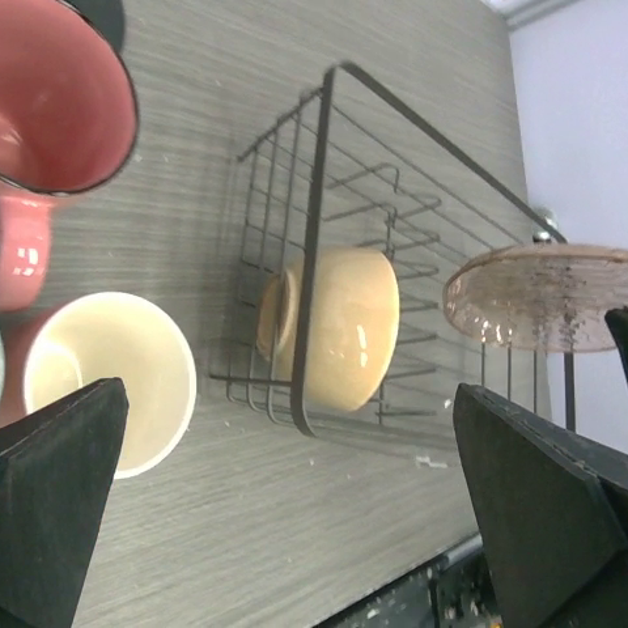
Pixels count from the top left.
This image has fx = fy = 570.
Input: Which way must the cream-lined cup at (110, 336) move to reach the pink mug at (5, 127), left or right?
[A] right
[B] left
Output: [B]
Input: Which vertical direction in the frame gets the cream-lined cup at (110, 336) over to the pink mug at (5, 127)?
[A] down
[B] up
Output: [B]
